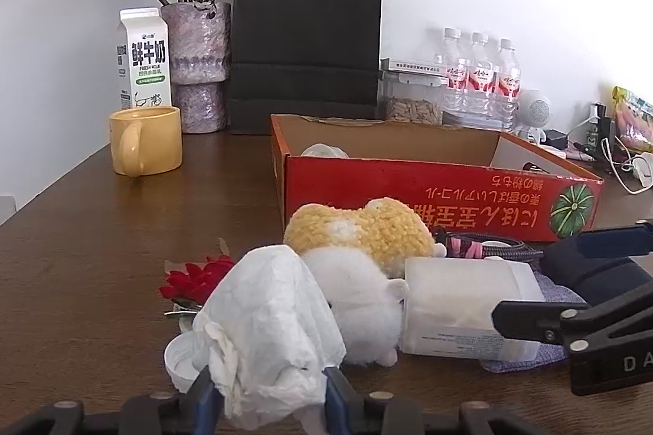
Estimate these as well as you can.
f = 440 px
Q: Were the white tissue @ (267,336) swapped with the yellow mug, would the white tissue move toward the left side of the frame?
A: yes
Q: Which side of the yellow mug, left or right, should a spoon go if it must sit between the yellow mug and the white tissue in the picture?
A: right
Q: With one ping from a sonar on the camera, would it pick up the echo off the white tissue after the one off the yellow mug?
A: no
